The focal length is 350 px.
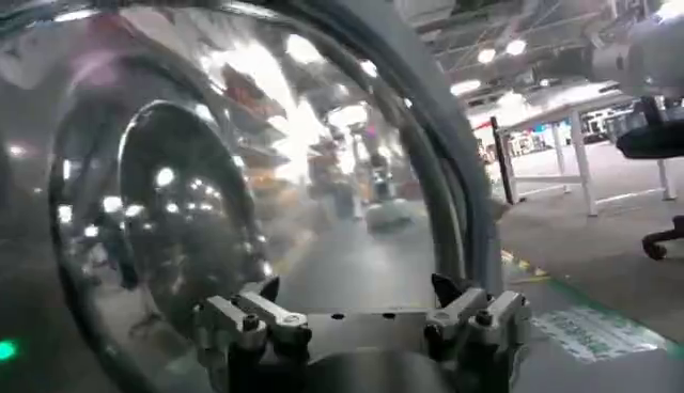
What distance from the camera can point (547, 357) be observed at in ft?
3.23

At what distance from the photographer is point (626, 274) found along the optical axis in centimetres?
138.8

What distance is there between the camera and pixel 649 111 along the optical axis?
1631 millimetres

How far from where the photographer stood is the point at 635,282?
130.6 cm
